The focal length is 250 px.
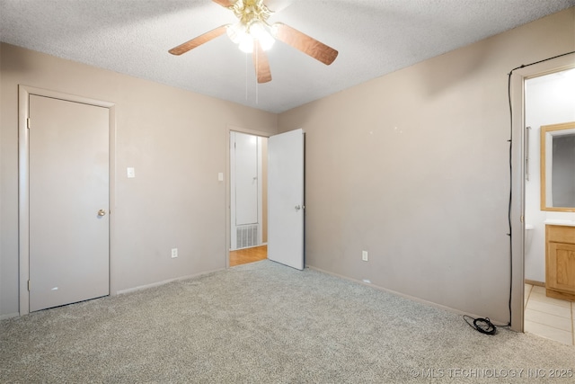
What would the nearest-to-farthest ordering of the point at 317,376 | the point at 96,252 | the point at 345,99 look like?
1. the point at 317,376
2. the point at 96,252
3. the point at 345,99

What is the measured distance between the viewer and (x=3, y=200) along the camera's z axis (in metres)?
2.21

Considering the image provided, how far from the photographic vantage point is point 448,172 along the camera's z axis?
7.86 ft

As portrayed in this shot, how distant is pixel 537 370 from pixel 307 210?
2.66 m

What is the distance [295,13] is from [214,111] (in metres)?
2.01

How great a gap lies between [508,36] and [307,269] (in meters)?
3.26

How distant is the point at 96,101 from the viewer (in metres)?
2.66

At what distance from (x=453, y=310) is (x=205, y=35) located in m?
3.05

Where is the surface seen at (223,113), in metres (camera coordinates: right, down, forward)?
(-0.92, -1.12, 3.63)

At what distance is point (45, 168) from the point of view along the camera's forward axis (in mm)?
2396

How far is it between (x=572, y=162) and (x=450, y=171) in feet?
6.17

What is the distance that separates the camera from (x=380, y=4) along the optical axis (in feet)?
5.73

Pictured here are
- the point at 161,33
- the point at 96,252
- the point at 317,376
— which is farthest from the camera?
the point at 96,252

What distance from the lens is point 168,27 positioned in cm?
200

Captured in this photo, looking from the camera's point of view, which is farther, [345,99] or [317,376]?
[345,99]

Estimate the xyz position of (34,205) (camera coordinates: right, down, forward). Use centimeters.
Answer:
(-235, 12, 235)

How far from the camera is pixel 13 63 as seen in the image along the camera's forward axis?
226 cm

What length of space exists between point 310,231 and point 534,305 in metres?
2.52

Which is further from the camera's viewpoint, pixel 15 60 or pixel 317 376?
pixel 15 60

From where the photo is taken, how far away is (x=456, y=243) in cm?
235

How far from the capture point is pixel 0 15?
186 cm

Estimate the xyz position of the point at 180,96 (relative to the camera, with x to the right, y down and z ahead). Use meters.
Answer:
(-1.37, -1.22, 3.24)
